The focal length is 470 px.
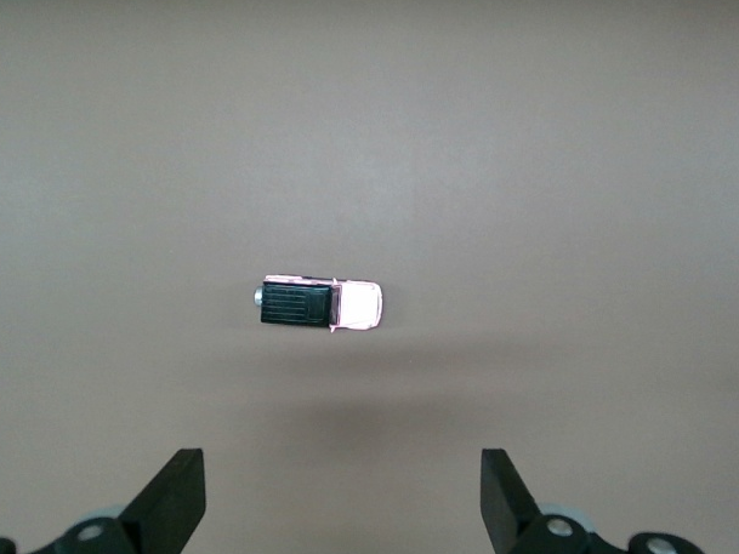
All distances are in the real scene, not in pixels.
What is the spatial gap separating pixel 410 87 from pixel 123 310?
0.403 metres

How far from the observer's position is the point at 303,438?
53.2 cm

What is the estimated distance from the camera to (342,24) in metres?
0.503

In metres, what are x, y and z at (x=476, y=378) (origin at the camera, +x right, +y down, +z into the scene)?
(0.119, 0.114, 0.522)

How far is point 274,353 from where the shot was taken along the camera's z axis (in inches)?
20.79

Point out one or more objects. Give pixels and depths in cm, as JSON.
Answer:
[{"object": "jeep", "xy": [322, 304], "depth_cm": 48.4}]

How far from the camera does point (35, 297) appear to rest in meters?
0.531

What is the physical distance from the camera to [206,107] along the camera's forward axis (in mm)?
513

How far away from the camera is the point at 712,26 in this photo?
0.493 meters

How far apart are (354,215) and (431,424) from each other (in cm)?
24.9

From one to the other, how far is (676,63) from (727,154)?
0.112 metres

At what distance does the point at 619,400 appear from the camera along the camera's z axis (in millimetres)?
518

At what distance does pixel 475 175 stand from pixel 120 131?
39.1cm

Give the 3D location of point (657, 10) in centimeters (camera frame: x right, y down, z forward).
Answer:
(30.5, -28.3, 49.3)

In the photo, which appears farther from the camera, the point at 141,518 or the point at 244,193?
the point at 244,193

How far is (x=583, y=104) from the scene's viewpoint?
50.1cm

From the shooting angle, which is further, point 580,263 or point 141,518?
point 580,263
